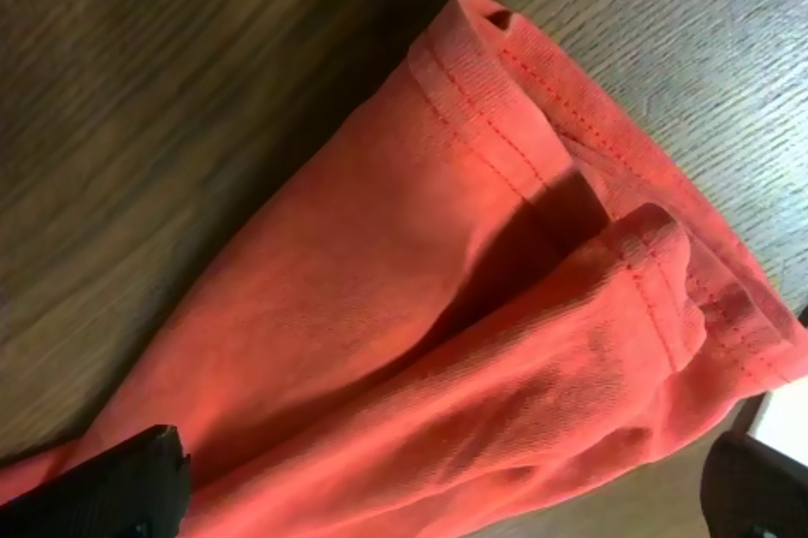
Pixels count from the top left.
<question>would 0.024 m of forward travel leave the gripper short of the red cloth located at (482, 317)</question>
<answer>Yes.</answer>
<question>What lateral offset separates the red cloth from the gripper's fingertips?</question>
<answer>Right by 0.010 m.</answer>
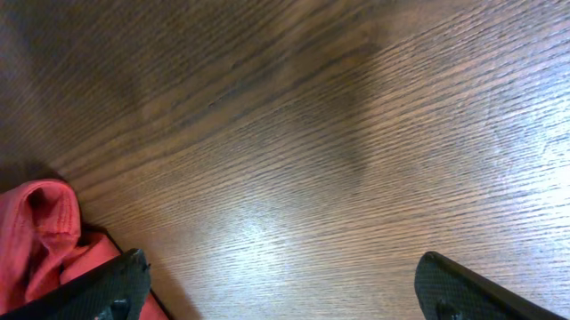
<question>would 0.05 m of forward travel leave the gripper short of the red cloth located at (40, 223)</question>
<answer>Yes.</answer>
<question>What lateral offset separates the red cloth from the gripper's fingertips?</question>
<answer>Left by 0.171 m.</answer>
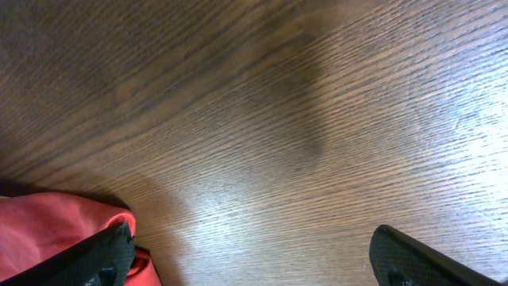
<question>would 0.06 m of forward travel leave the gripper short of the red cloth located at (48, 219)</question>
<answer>Yes.</answer>
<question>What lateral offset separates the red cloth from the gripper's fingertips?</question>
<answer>Left by 0.155 m.</answer>
